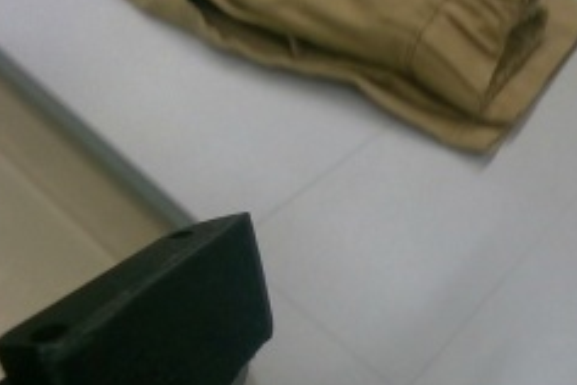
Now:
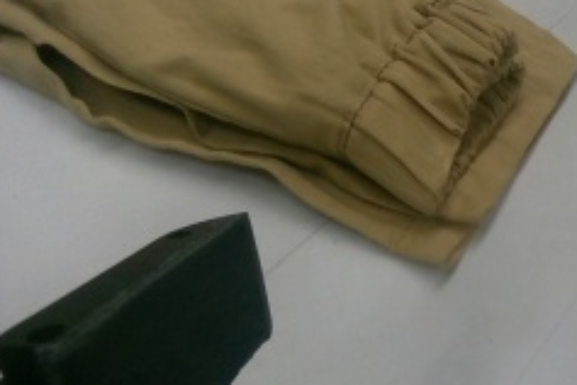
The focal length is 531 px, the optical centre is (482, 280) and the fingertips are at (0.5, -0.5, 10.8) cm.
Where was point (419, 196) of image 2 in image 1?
[467, 96]
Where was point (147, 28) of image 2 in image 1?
out of view
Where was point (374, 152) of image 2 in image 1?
[433, 62]
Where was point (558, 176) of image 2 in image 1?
[575, 98]
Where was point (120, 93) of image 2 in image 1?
[242, 26]
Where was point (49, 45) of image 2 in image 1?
out of view
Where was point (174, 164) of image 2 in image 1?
[280, 78]
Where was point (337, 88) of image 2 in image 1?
[407, 13]
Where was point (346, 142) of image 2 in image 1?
[413, 55]
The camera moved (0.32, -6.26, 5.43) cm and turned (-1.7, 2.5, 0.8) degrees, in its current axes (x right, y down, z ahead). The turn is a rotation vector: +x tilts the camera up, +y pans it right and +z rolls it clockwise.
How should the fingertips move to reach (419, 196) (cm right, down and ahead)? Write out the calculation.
Same point in image 1: (467, 96)
Lens distortion: small
With the camera's turn undone = (467, 96) rotated by (1.7, -2.5, -0.8) degrees = (441, 78)
Parallax in y = 78 - 196 = -118 px
Pixels from centre = 78 - 280 = -202 px
Depth = (focal length * move down - pixels from centre * move ahead) / parallax = (531 * (-6.26) - (-202) * 5.43) / (-118) = (-3324.06 - (-1096.86)) / (-118) = -2227.2 / (-118) = 18.9 cm
Right of the camera = (x - centre x) * depth / focal length = (419 - 482) * 18.9 / 531 = -2.2 cm
Down from the camera = (y - centre y) * depth / focal length = (196 - 280) * 18.9 / 531 = -3.0 cm
From the fingertips = (right, down, depth) - fingertips = (-2.2, -3.0, 18.9) - (0.5, -0.5, 10.8) = (-2.7, -2.5, 8.1) cm
Would the fingertips close on that exact spot? no
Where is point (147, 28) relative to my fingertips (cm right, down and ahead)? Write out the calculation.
Same point in image 1: out of view, so can't triangulate
Estimated depth: about 19.0 cm
Right of the camera: about -12.2 cm
Down from the camera: about -9.2 cm
From the fingertips = (right, down, depth) - fingertips = (-12.2, -9.2, 19.0) - (0.5, -0.5, 10.8) = (-12.7, -8.7, 8.2) cm
Would the fingertips close on that exact spot? no
